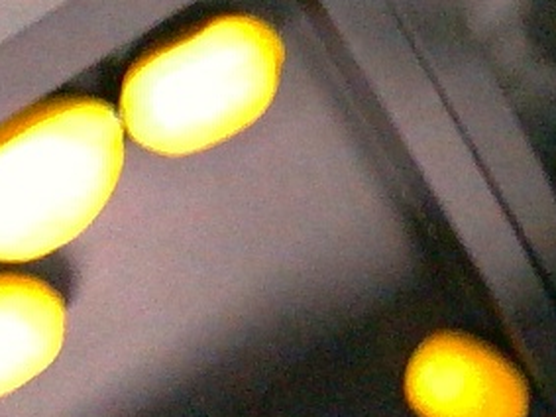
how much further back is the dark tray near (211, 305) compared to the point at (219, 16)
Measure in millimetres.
85

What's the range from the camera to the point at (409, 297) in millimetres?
460

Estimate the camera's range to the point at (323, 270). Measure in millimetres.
448

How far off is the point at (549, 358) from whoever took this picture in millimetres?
420

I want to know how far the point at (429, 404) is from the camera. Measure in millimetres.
455

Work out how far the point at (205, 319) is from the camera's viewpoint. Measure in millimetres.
447

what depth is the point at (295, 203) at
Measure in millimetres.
431

